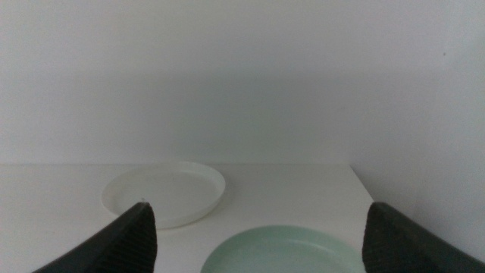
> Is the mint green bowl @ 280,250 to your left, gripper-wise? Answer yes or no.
No.
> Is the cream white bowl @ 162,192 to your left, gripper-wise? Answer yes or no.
Yes.
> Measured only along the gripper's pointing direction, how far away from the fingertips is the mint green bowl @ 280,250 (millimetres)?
248 mm ahead.
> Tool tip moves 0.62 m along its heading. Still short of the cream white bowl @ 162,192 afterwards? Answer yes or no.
No.
